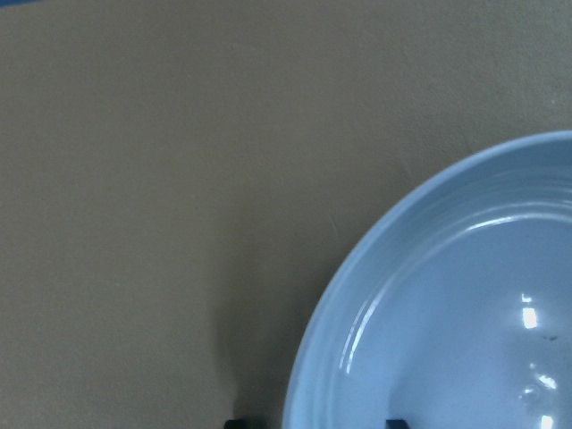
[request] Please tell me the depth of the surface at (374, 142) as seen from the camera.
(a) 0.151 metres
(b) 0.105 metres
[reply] (a) 0.151 metres
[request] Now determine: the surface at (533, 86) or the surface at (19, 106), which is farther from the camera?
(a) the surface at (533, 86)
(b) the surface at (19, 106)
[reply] (a) the surface at (533, 86)
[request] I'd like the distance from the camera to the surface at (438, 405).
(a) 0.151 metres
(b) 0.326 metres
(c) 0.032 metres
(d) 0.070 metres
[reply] (a) 0.151 metres
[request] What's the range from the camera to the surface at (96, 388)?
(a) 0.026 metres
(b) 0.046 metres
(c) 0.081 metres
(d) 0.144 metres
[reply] (d) 0.144 metres
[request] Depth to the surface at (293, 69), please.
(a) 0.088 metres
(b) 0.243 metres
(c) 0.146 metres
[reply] (c) 0.146 metres
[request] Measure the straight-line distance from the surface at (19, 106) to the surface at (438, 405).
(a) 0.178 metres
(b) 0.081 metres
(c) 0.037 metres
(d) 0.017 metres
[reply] (a) 0.178 metres
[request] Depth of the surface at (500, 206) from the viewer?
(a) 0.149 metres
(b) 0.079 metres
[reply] (a) 0.149 metres
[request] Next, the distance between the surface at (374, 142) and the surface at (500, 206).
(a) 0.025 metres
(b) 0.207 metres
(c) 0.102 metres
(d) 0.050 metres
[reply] (d) 0.050 metres
